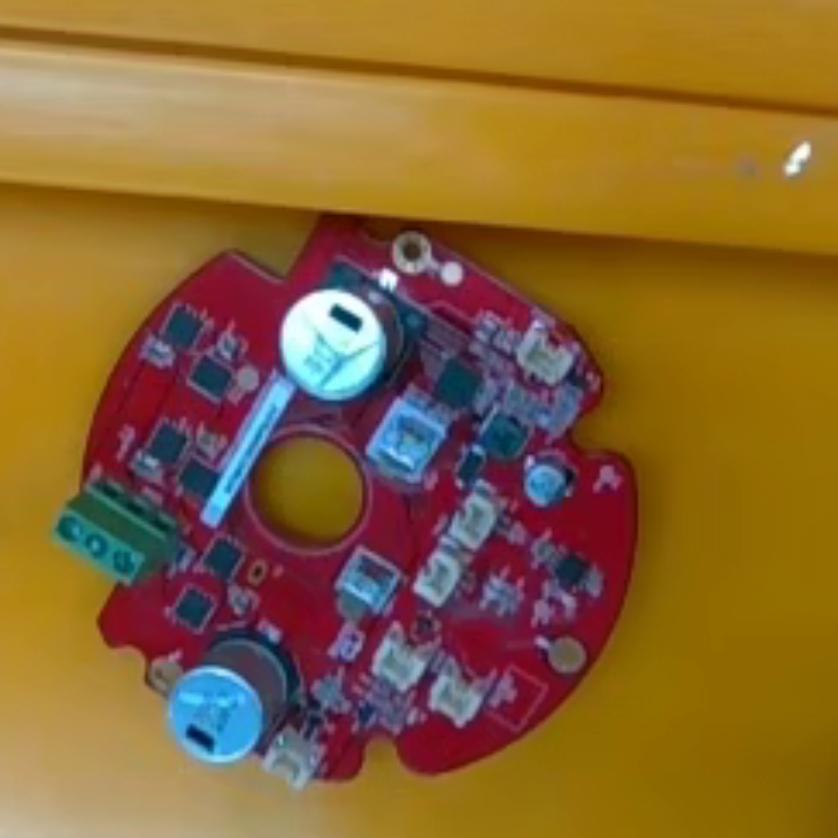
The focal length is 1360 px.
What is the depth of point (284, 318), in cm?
21.4
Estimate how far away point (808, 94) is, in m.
0.149
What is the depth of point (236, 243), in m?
0.214
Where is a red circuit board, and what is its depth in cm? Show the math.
Location: (198, 381)
Endpoints: (126, 355), (597, 657)
Span in the image = √((597 - 126)² + (657 - 355)²) = 560 px
True span ≈ 9.0 cm
Depth = focal length · true span / span in the image = 1360 · 9.0 / 560 = 21.9 cm
